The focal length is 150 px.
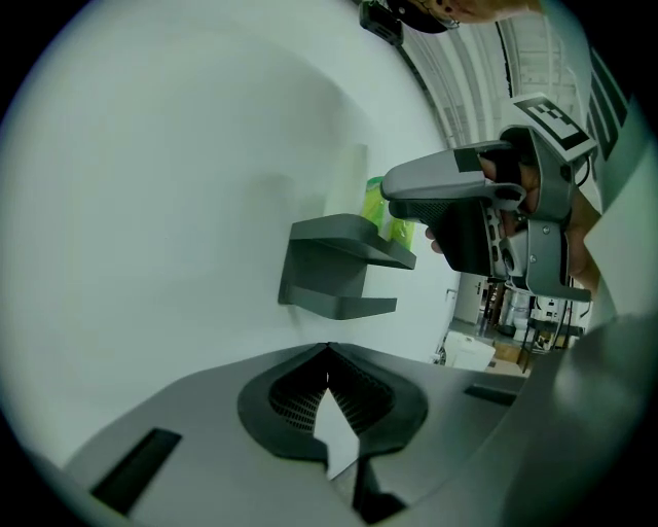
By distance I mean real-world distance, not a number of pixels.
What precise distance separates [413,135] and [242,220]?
0.712 metres

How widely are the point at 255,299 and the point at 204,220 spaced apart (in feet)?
0.308

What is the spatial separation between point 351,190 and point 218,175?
191 millimetres

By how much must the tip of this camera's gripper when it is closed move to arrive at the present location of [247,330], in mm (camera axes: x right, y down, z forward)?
(-97, 20, 42)

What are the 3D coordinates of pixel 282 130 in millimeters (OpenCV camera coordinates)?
(-57, -166, 153)

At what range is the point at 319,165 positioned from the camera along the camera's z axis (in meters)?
0.197

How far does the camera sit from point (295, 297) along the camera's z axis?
6.68 inches

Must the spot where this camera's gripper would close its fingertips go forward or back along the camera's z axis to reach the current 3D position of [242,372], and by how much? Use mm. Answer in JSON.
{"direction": "back", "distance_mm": 50}

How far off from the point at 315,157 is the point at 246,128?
9.7cm

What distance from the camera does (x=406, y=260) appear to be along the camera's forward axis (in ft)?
0.633

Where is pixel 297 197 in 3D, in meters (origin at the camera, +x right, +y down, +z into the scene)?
(-0.038, -0.083, 0.181)

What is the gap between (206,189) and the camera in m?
0.114

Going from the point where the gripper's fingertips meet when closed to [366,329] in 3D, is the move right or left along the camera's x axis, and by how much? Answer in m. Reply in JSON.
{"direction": "right", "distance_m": 0.073}

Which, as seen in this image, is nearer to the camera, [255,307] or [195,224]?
[195,224]

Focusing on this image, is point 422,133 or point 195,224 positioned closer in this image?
point 195,224

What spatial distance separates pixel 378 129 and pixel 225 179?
366 millimetres

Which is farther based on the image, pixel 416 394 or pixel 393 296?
pixel 393 296

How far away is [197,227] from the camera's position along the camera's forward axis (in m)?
0.114

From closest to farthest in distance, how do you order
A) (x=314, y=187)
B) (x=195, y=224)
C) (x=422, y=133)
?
(x=195, y=224) < (x=314, y=187) < (x=422, y=133)

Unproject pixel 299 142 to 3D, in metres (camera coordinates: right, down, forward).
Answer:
(-0.038, -0.160, 0.172)

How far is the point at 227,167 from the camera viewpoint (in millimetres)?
124

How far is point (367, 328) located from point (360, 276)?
125 millimetres

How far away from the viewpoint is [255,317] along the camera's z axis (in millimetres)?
158

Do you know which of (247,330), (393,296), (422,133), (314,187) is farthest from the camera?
(422,133)

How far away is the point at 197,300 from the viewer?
118 millimetres

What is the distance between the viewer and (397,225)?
184 millimetres

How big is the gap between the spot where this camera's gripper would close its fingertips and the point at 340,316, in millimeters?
20
